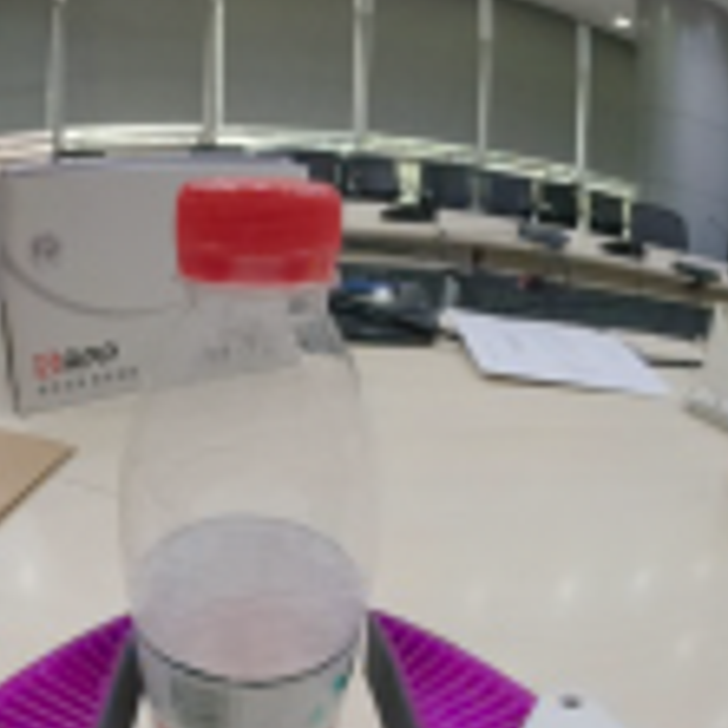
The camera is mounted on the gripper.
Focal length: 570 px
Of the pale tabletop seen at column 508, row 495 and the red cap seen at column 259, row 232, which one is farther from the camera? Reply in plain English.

I think the pale tabletop.

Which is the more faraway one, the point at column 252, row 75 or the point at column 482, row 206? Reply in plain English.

Probably the point at column 482, row 206.

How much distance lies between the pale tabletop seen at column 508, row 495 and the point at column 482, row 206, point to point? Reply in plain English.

About 5.26 meters.

